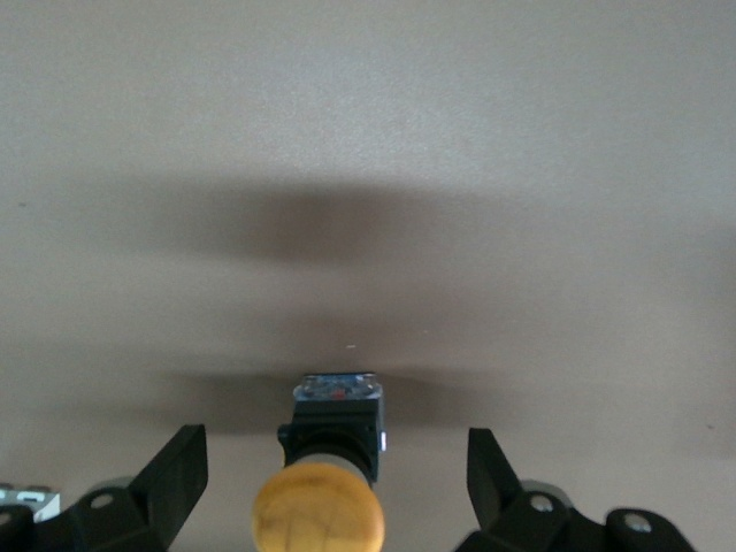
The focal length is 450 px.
- Can you tell me which is farther away, the point at (423, 290) or the yellow button @ (317, 513)?
= point at (423, 290)
- Quick one: depth of the point at (587, 168)? In centimetres, please. Just the number.
= 18.2
- Check the photo: how much farther is the point at (684, 138) than the point at (542, 500)? In centimetres, please. Just the number.
= 7.7
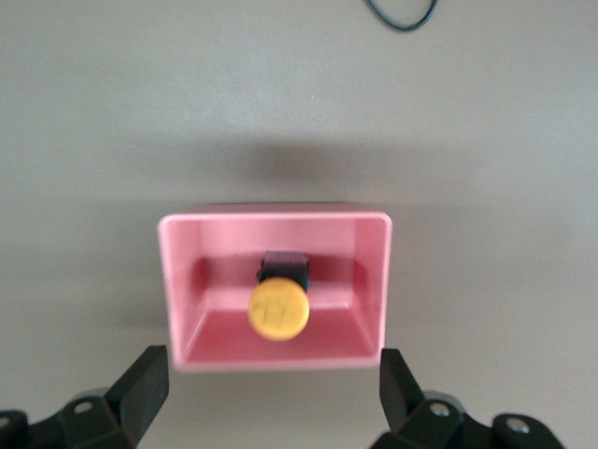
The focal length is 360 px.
- Can you tell me which is farther away, the point at (206, 91) or the button @ (277, 311)?
= point at (206, 91)
- Quick one: depth of the box @ (178, 281)? In centimetres, please. Just the number.
= 24.0
